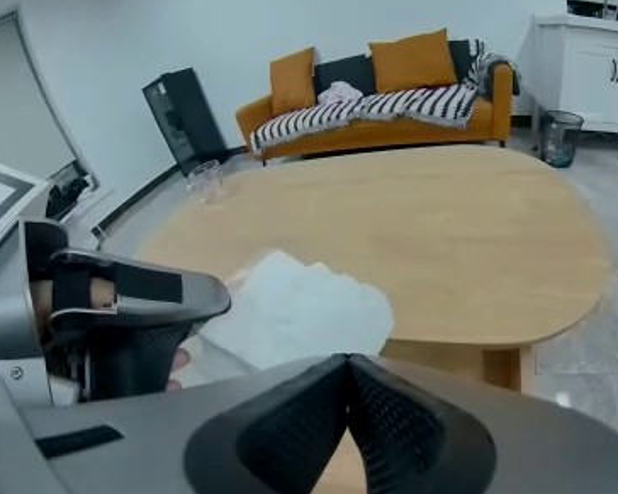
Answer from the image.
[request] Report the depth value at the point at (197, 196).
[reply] about 0.78 metres
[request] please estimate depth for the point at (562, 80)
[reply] about 0.78 metres
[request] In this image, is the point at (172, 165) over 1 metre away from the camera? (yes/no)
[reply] yes
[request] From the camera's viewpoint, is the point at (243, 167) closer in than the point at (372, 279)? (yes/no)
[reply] no
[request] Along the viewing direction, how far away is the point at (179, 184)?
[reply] about 2.71 metres
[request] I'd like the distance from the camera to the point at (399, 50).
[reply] about 1.29 metres
